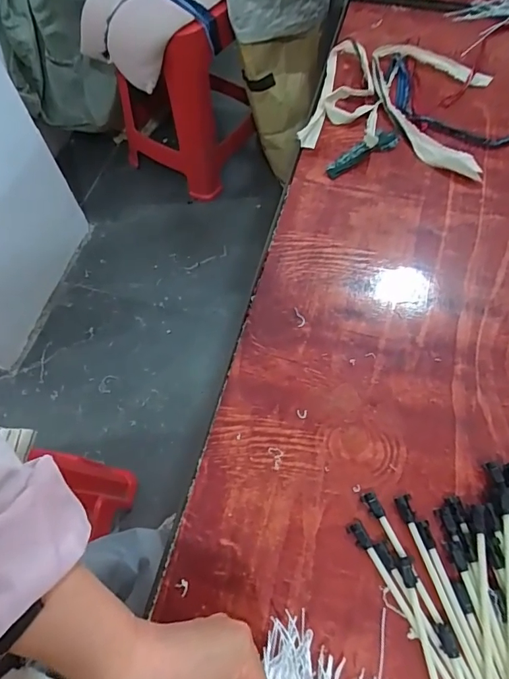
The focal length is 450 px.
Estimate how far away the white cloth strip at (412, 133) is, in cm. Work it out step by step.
Opposite edges: (298, 134), (481, 169)
Real size ≈ 27.6 cm
Size in the image = √((481 − 298)² + (169 − 134)²) = 186 px
Distance from the camera = focal length × real size ÷ size in the image = 450 × 27.6 ÷ 186 = 66.8 cm
